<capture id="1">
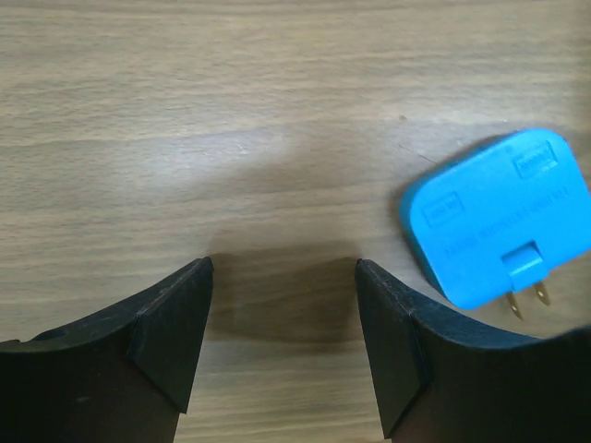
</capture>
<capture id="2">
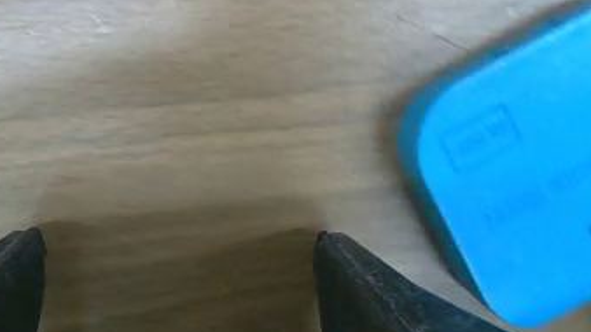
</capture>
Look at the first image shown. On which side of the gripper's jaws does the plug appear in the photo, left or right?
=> right
